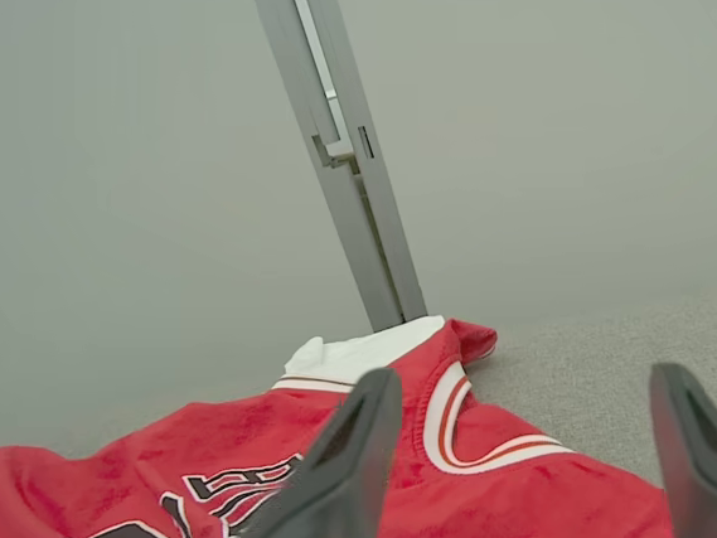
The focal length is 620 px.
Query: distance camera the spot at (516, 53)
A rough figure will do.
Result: approximately 66 cm
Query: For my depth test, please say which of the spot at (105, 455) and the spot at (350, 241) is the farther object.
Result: the spot at (350, 241)
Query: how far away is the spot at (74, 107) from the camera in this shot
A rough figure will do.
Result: approximately 80 cm
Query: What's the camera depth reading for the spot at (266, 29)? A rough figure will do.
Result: approximately 72 cm
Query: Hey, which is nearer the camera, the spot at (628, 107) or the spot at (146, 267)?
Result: the spot at (628, 107)
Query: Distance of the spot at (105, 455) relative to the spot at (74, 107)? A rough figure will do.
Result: approximately 50 cm
